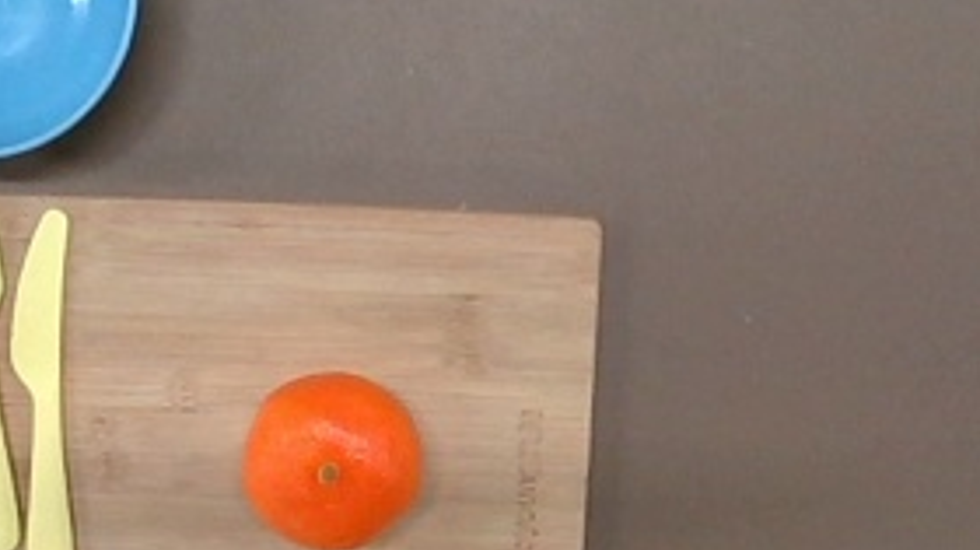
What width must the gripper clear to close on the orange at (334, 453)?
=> Approximately 7.1 cm.
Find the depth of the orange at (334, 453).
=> Approximately 54.2 cm.
